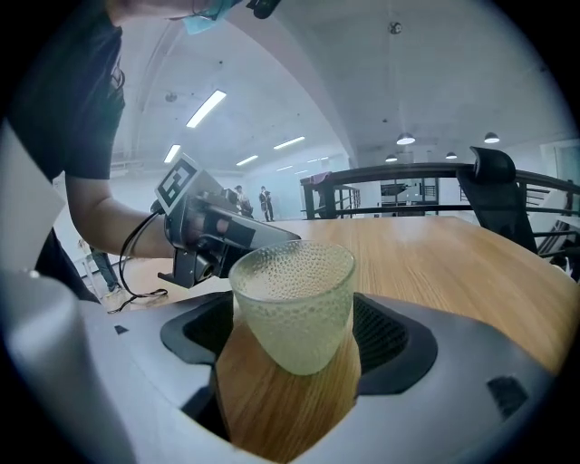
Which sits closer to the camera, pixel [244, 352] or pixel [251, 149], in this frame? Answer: pixel [244, 352]
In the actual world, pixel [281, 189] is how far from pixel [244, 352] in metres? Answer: 5.80 m
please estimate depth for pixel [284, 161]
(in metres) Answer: 5.28 m
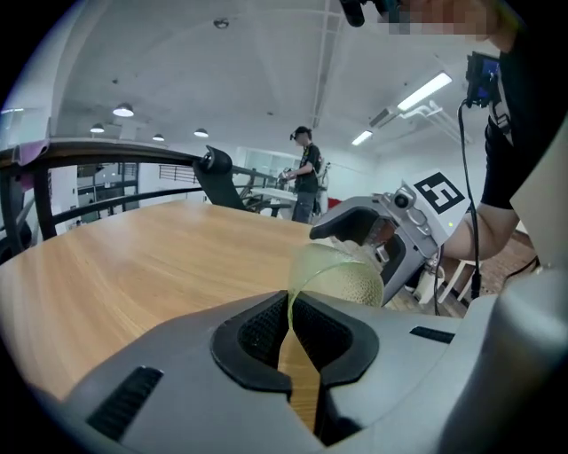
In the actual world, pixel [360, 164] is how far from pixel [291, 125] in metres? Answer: 3.01 m
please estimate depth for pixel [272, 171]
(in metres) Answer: 4.91 m
